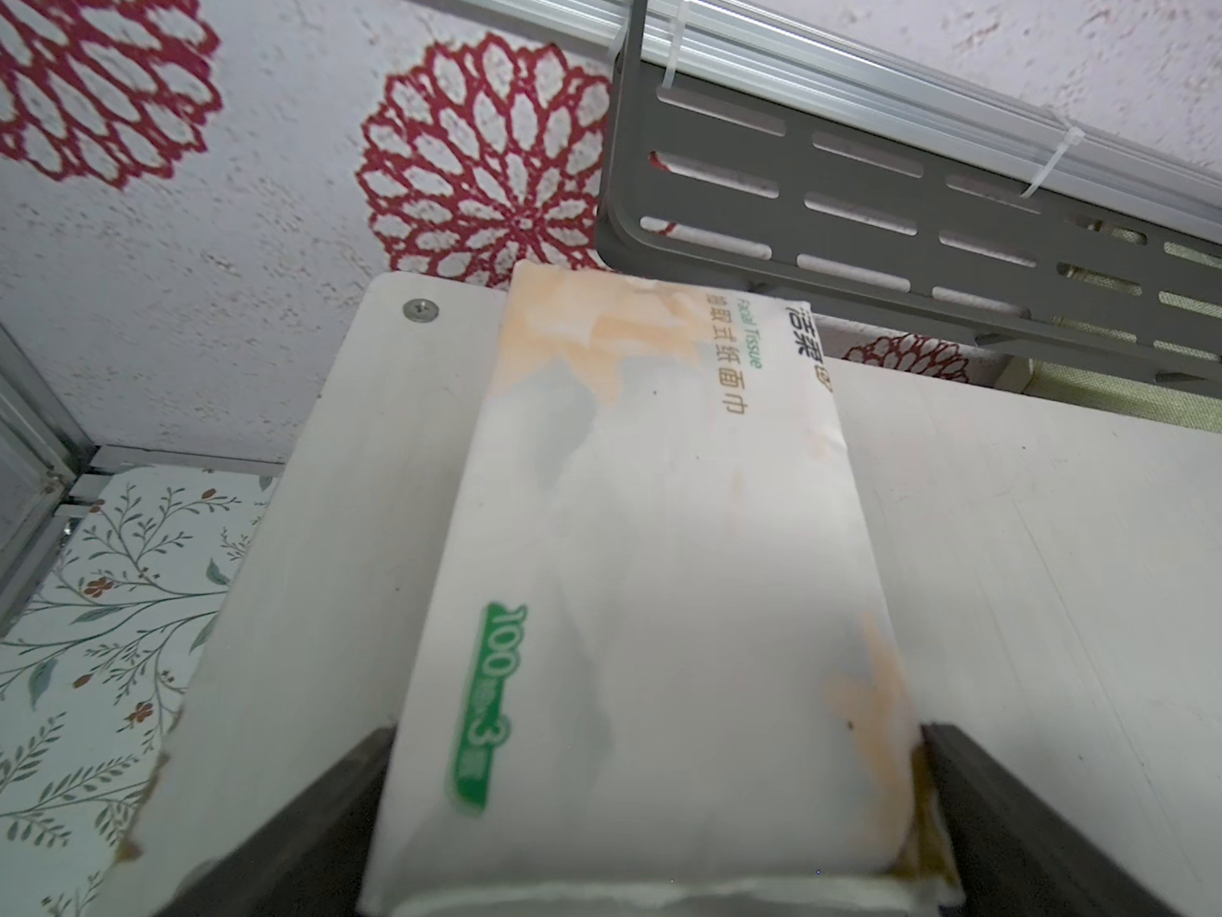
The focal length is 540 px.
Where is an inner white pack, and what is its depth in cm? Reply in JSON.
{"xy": [654, 659], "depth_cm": 8.4}
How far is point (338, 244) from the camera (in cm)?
37.2
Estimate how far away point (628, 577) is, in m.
0.09
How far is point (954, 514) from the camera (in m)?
0.21
